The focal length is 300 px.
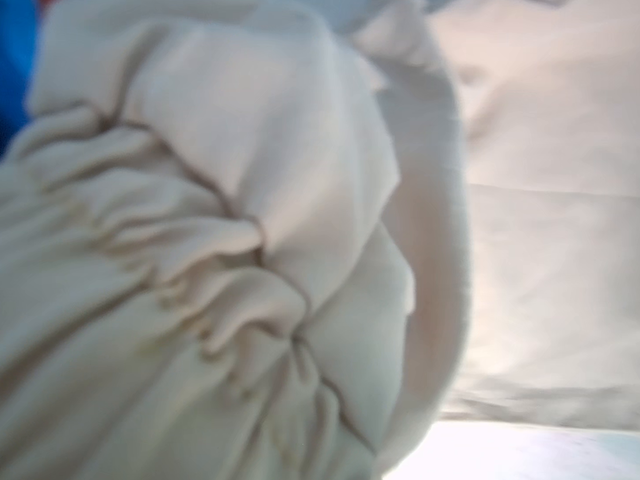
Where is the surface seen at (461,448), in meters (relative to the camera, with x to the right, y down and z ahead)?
(0.125, 0.176, 0.279)

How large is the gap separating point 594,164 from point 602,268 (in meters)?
0.07

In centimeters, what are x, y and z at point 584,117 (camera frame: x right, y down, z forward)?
(18.0, -7.9, 24.9)

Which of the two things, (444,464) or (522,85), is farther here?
(444,464)

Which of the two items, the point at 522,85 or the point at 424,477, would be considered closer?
the point at 522,85

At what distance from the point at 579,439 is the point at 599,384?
0.162ft

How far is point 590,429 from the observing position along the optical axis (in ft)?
0.92

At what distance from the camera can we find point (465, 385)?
271 mm

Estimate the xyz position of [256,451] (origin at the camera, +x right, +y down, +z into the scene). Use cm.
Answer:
(-1.7, 5.3, 7.4)

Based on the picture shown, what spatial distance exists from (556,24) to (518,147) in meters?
0.07

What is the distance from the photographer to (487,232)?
0.836 feet

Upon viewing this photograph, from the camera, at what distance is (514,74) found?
241 millimetres

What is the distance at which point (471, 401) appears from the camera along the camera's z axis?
0.27 metres

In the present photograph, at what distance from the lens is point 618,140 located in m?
0.25

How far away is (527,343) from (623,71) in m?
0.19

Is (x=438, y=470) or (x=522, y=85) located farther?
(x=438, y=470)

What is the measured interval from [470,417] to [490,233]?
15.1 centimetres

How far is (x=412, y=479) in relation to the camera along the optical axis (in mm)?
281

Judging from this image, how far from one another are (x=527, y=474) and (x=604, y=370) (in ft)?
0.35

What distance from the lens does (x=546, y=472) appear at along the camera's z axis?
28.5cm

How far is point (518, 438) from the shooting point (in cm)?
28.0
